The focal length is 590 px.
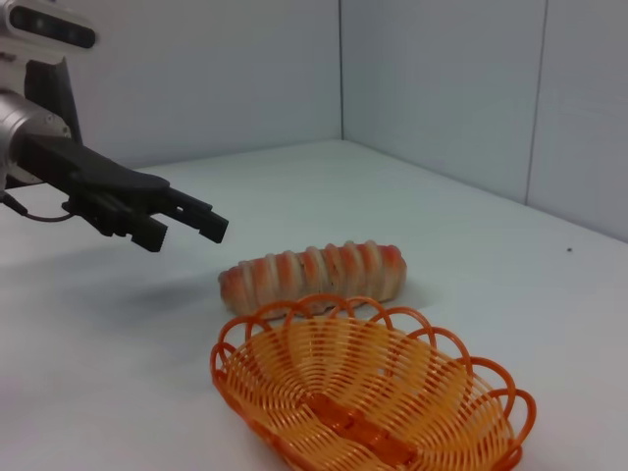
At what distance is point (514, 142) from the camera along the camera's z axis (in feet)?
2.189

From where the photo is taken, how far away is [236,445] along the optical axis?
0.322 m

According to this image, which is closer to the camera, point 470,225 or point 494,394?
point 494,394

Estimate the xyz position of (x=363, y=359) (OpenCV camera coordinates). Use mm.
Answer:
(25, 73, 351)

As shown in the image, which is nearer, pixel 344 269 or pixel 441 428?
pixel 441 428

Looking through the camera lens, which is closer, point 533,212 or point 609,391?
point 609,391

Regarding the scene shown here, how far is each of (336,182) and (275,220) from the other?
15.5cm

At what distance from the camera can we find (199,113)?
901 mm

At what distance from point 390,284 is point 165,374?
0.175 meters

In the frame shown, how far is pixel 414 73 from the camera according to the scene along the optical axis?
801 millimetres

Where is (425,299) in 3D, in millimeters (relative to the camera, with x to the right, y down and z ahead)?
(82, 50, 466)

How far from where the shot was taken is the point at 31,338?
436 mm

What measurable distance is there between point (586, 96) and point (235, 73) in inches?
20.32

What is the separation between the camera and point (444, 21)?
0.727 meters

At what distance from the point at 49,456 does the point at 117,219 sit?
154 millimetres

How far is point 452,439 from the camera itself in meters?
0.291

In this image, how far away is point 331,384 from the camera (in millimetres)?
345

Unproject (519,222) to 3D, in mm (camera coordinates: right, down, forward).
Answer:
(205, -15, 616)

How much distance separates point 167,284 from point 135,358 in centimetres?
11.5

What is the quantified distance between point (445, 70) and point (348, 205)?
0.718 feet

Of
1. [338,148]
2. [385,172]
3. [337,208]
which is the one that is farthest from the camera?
[338,148]

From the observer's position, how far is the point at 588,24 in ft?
1.820

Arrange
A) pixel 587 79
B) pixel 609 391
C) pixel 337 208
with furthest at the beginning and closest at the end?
pixel 337 208 → pixel 587 79 → pixel 609 391
